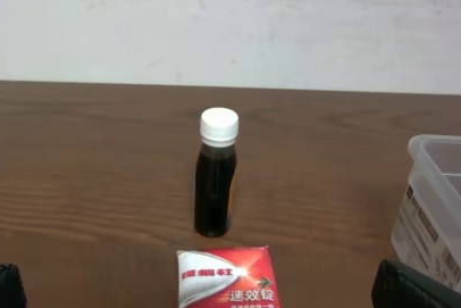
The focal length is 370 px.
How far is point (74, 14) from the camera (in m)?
0.56
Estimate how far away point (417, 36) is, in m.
0.54
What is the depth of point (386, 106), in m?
0.56
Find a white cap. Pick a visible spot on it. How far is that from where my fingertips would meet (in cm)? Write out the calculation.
Where the fingertips would meet: at (186, 280), depth ≈ 9.5 cm
White cap: at (218, 119), depth ≈ 28.2 cm
Forward = object depth - fingertip depth = 28.2 - 9.5 = 18.7 cm
Right of the fingertips ≈ 2.2 cm
Down from the fingertips ≈ -5.6 cm
Straight-line distance = √(forward² + right² + down²) = √(18.7² + 2.2² + (-5.6)²) = 19.6 cm
